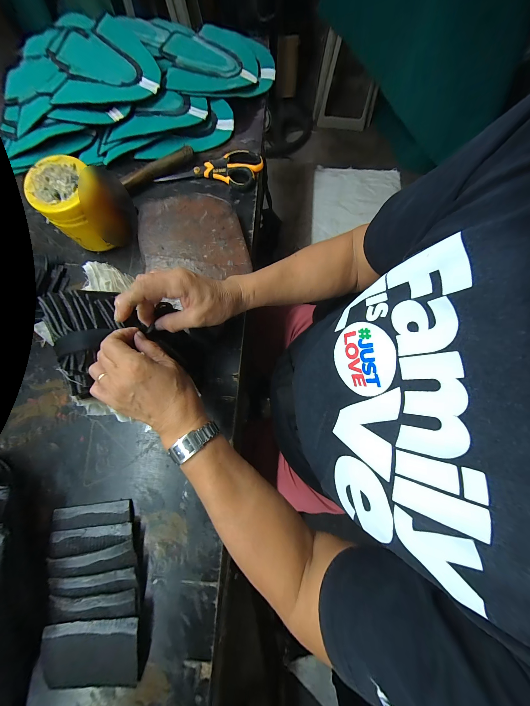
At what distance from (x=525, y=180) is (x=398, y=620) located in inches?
11.29

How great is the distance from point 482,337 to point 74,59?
0.76m

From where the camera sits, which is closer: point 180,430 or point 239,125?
point 180,430

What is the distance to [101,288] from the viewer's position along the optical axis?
322 mm

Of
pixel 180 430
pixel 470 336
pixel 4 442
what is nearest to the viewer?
pixel 470 336

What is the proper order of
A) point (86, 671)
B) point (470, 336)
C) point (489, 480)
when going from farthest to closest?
point (86, 671) > point (470, 336) > point (489, 480)

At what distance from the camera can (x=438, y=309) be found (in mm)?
163

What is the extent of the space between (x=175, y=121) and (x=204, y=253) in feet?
0.92

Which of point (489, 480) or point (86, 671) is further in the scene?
point (86, 671)

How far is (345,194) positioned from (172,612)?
962mm

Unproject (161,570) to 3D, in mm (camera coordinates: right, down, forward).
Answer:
(-137, 287, 300)

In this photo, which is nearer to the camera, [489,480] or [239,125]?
[489,480]

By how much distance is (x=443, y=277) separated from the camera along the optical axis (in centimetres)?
16.0

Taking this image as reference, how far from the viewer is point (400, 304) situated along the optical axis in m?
0.18

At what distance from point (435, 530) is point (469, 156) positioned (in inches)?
10.36

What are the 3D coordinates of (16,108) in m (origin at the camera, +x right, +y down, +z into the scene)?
(-0.474, -0.465, 0.433)

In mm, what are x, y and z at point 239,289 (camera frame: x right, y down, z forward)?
(-33, -82, 293)

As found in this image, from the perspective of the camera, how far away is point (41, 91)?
418mm

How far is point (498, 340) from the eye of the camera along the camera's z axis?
135mm

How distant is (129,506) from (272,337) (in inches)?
14.29

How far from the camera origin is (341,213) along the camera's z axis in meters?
0.66

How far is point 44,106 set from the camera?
0.41 m

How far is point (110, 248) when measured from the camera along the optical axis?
1.301 ft
